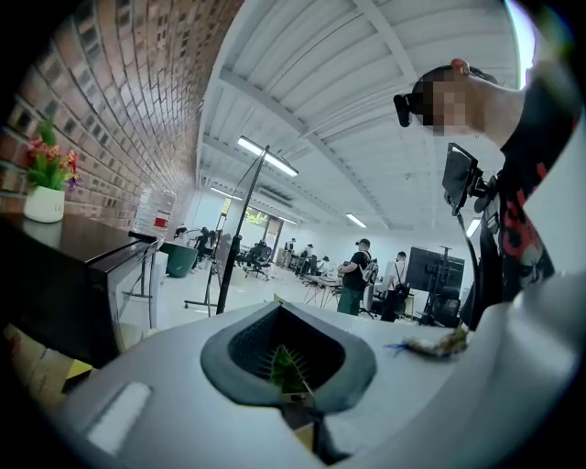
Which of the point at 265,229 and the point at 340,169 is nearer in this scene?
the point at 340,169

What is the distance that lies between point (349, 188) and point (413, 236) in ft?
8.311

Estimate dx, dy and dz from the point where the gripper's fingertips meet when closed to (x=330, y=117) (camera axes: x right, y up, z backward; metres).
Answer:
(0.452, 1.458, -1.274)

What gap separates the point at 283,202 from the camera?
14.700 feet

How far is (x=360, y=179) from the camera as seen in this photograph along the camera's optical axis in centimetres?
265.7

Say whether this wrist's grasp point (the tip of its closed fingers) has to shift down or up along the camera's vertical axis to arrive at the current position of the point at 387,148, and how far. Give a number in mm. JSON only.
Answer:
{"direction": "up", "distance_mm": 1293}

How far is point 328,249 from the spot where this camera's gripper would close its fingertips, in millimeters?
4533

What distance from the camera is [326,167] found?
258.2cm

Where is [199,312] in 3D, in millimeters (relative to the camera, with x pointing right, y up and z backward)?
(-1249, -1078, -1456)

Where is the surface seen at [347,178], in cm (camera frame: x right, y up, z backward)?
(103.8, 103.0, -246.4)

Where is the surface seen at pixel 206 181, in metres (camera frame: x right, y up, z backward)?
(-3.067, 1.750, -4.232)

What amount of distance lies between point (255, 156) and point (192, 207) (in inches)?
120.61

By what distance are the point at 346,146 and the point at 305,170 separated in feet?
3.880

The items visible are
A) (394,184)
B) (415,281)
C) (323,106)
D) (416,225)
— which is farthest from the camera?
(416,225)

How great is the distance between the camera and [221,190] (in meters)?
4.555

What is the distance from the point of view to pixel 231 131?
2.174 m

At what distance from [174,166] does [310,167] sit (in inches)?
94.76

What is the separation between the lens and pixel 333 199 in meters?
3.868

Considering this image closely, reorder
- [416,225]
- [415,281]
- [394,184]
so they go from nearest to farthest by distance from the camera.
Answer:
1. [415,281]
2. [394,184]
3. [416,225]

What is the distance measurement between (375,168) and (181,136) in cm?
293.5

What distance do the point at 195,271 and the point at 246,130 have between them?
10.476 ft

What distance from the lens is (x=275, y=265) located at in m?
4.729

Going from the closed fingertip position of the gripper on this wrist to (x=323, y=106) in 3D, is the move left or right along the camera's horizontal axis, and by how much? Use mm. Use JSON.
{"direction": "right", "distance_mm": 372}

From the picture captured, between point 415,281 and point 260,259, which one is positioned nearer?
point 415,281

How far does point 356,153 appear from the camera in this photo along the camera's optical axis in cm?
200.6

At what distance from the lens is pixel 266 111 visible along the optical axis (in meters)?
1.421

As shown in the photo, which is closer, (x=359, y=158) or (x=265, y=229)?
(x=359, y=158)
